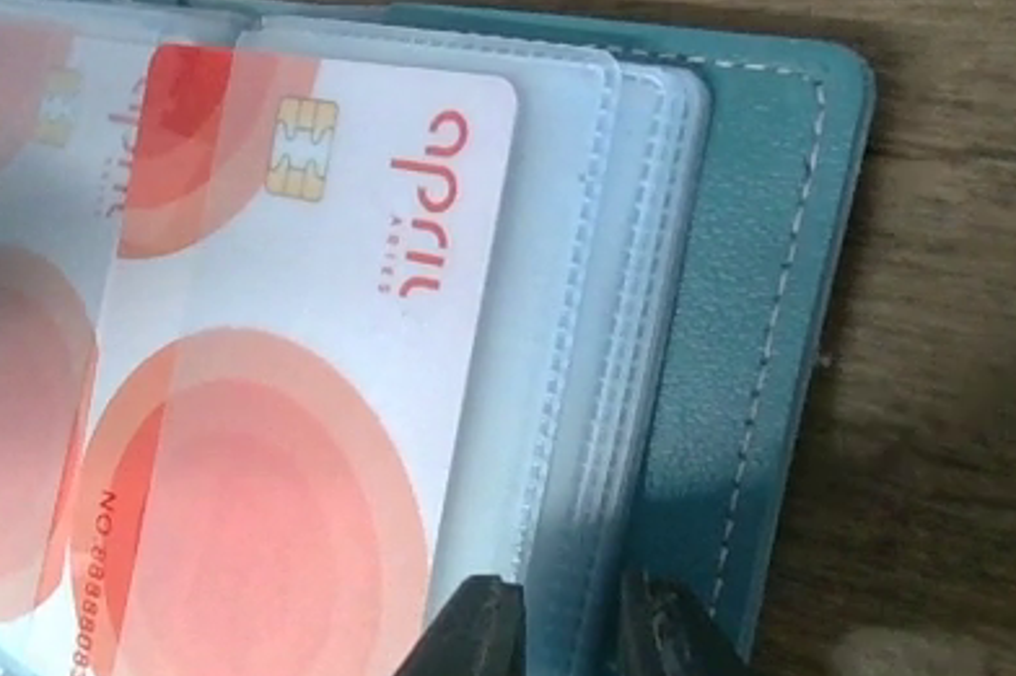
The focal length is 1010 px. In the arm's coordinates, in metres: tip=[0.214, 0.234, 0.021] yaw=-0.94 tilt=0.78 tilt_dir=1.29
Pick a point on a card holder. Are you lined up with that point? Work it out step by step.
Card holder: at (771, 301)
Going straight down, the gripper lands at: (576, 638)
Offset right in the image: about 0.019 m
Offset up in the image: about 0.031 m
Image right, in the arm's axes = (cos(yaw), sin(yaw)) = (cos(-0.94), sin(-0.94)) = (0.590, -0.808)
Image up, in the arm's axes = (-sin(yaw), cos(yaw)) = (0.808, 0.590)
Move = offset right * image right + offset up * image up = 0.019 * (0.590, -0.808) + 0.031 * (0.808, 0.590) = (0.036, 0.003) m
Target = tip + move = (0.214, 0.234) + (0.036, 0.003) = (0.250, 0.237) m
Distance to move = sqrt(0.036^2 + 0.003^2) = 0.036 m
Lined up (within 0.02 m)? 0.036 >= 0.02, so no
